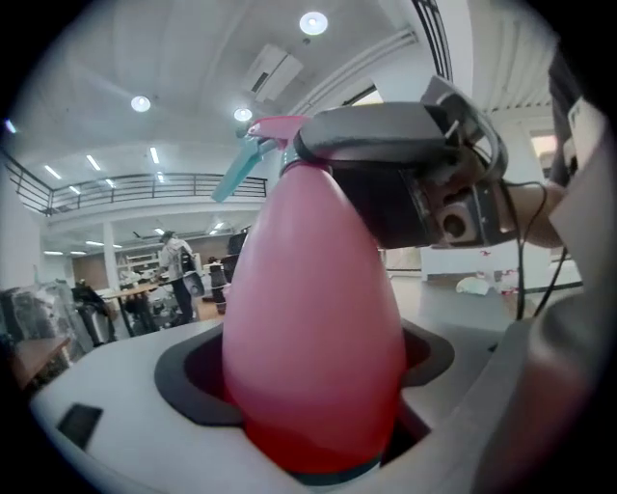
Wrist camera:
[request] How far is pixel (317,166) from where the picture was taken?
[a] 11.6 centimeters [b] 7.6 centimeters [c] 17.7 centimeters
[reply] [b] 7.6 centimeters
